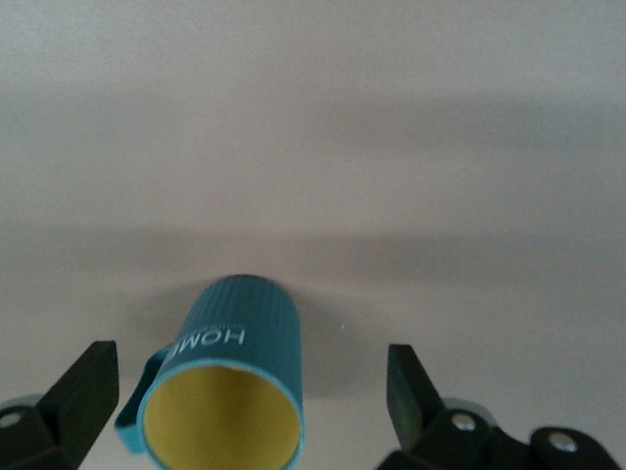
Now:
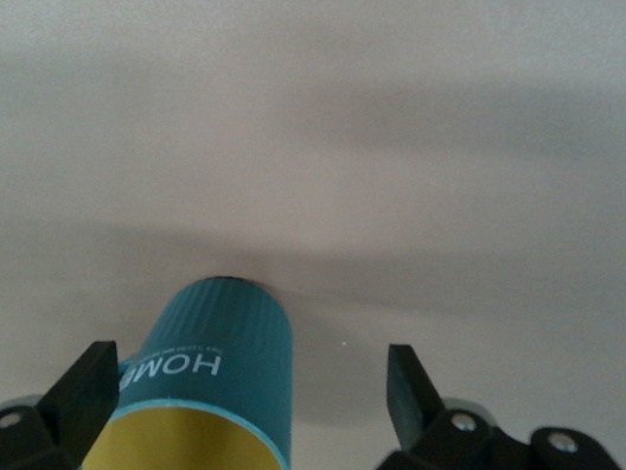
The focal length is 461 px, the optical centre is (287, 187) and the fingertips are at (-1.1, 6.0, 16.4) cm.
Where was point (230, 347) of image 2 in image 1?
[251, 325]
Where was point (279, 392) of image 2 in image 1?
[291, 358]
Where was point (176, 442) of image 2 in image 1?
[216, 397]
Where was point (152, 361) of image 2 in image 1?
[192, 337]
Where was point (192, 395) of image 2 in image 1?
[227, 356]
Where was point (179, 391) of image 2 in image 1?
[216, 354]
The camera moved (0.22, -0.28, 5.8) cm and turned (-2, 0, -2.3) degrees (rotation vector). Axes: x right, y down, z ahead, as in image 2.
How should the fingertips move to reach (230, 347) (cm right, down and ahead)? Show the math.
In image 1: (251, 325)
Lens distortion: small
With the camera's turn undone = (251, 325) rotated by (2, 0, 2.3) degrees = (246, 306)
Parallax in y = 306 - 347 = -41 px
Pixels from centre = 306 - 187 = 119 px
Depth = (focal length · move down - pixels from centre · move ahead) / parallax = (461 · (-0.28) - 119 · 5.8) / (-41) = (-129.08 - 690.2) / (-41) = -819.28 / (-41) = 20.0 cm
Right of the camera = (x - centre x) · depth / focal length = (230 - 287) · 20.0 / 461 = -2.5 cm
Down from the camera = (y - centre y) · depth / focal length = (347 - 187) · 20.0 / 461 = 6.9 cm
From the fingertips = (right, down, depth) - fingertips = (-2.5, 6.9, 20.0) - (-1.1, 6.0, 16.4) = (-1.4, 0.9, 3.6) cm
Between the fingers? no
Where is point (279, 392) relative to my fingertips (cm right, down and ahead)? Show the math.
In image 1: (291, 358)
Lens distortion: small
With the camera's turn undone = (291, 358) rotated by (2, 0, 2.3) degrees = (284, 340)
Parallax in y = 340 - 392 = -52 px
Pixels from centre = 340 - 187 = 153 px
Depth = (focal length · move down - pixels from centre · move ahead) / parallax = (461 · (-0.28) - 153 · 5.8) / (-52) = (-129.08 - 887.4) / (-52) = -1016.48 / (-52) = 19.5 cm
Right of the camera = (x - centre x) · depth / focal length = (279 - 287) · 19.5 / 461 = -0.3 cm
Down from the camera = (y - centre y) · depth / focal length = (392 - 187) · 19.5 / 461 = 8.7 cm
From the fingertips = (right, down, depth) - fingertips = (-0.3, 8.7, 19.5) - (-1.1, 6.0, 16.4) = (0.8, 2.7, 3.1) cm
Between the fingers? no
